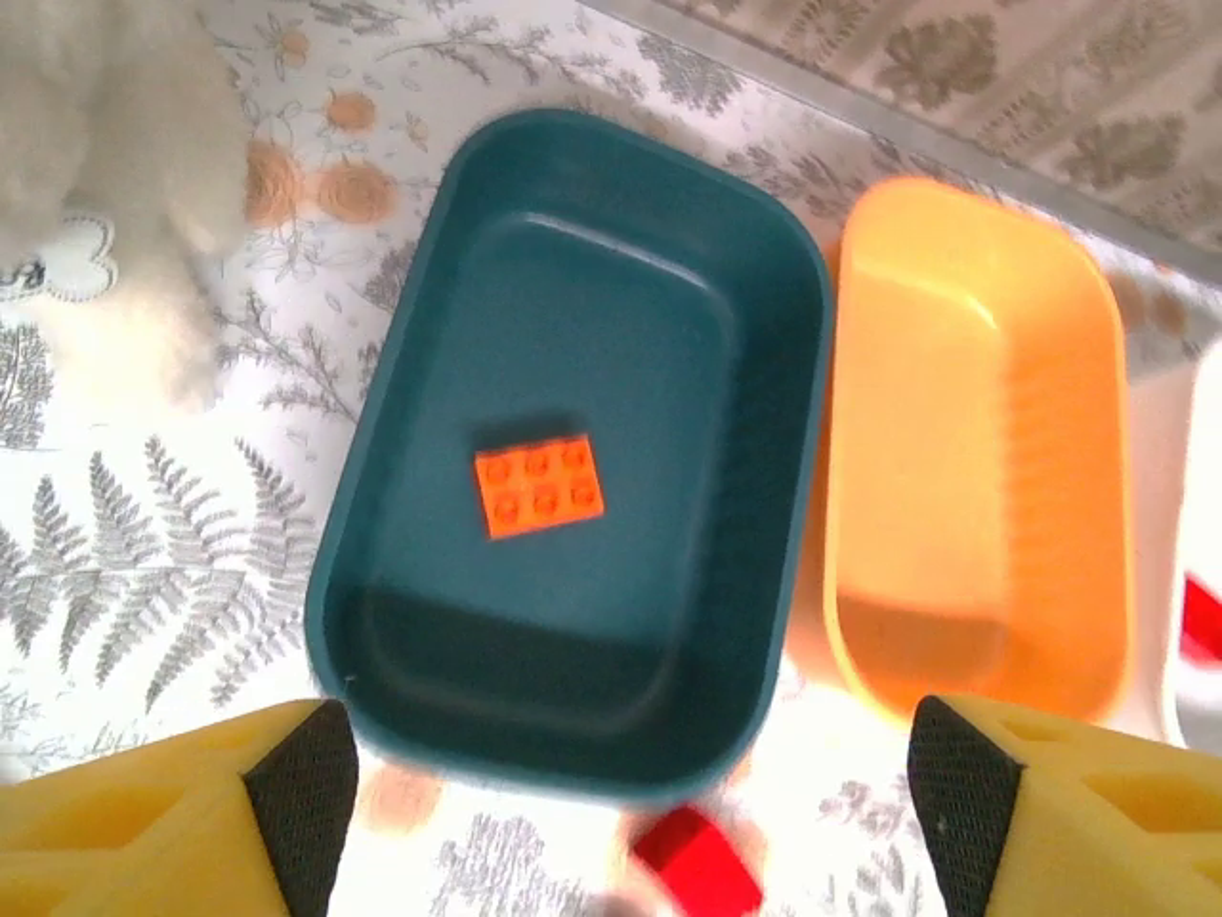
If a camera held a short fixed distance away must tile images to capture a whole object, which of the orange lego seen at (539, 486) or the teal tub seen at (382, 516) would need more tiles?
the teal tub
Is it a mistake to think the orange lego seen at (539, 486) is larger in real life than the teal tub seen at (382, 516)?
yes
